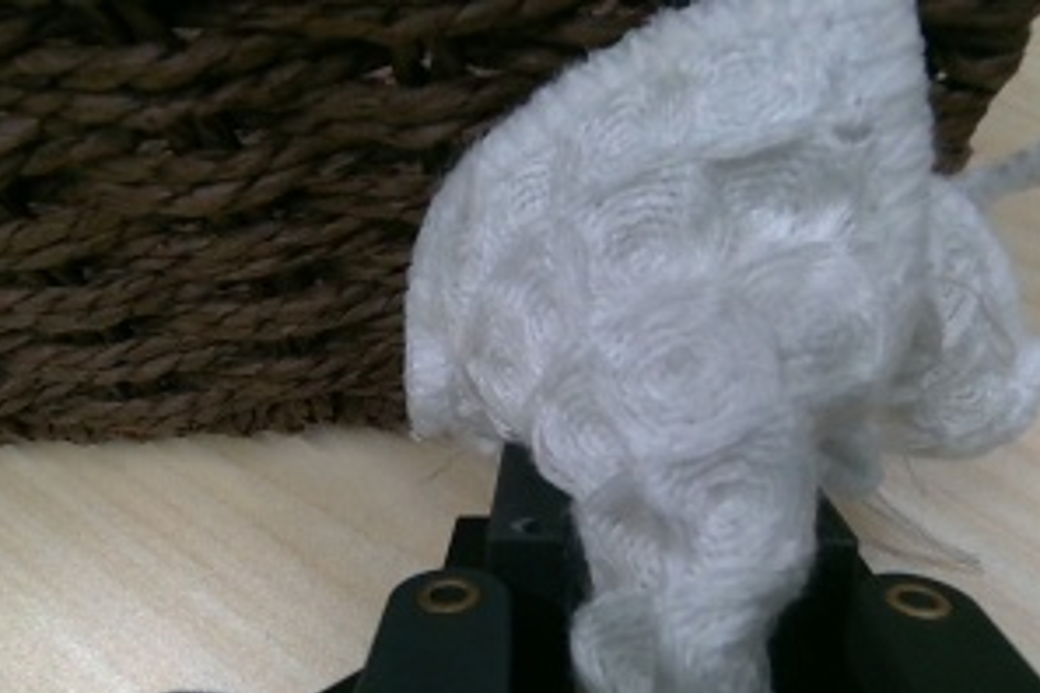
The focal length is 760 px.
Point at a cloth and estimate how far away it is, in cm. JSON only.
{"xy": [716, 295], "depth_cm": 6.5}
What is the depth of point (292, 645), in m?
0.12
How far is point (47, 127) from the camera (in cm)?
7.8
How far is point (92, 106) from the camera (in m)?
0.08
